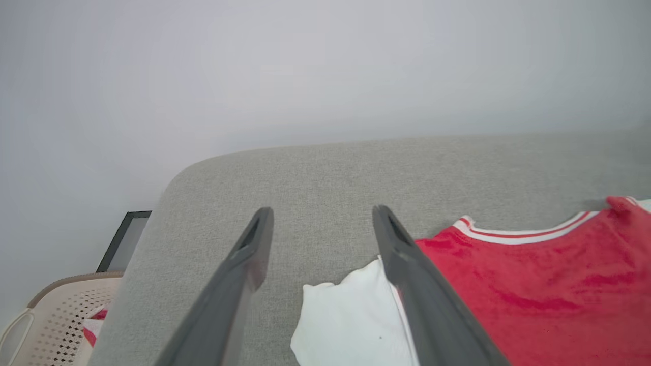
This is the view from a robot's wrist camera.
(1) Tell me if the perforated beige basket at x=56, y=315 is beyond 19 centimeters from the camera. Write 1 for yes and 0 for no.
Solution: 1
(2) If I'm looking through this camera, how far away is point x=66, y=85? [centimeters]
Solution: Approximately 39.5 centimeters
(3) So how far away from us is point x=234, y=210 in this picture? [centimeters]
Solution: Approximately 31.3 centimeters
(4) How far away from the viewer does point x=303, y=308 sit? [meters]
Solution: Approximately 0.225 meters
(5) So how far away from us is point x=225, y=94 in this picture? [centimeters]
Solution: Approximately 43.0 centimeters
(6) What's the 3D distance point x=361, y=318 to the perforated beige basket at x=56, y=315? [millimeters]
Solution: Approximately 600 millimeters
